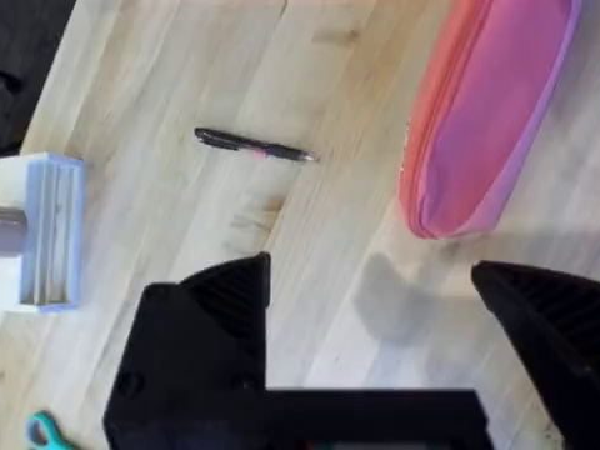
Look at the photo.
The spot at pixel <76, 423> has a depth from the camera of 52.1 centimeters.
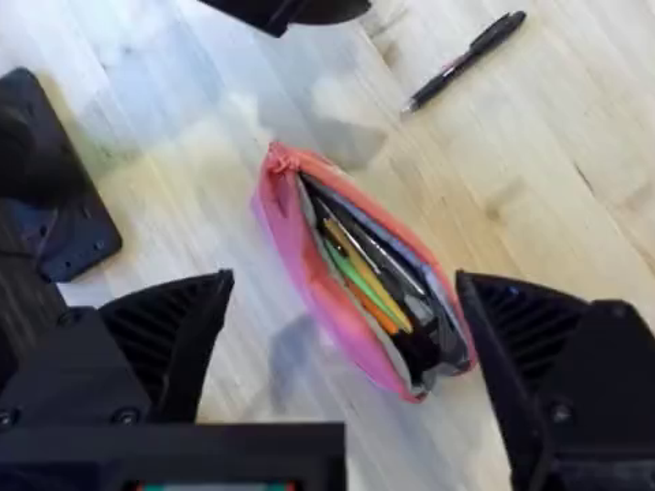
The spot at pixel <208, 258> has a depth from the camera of 44.8 centimeters.
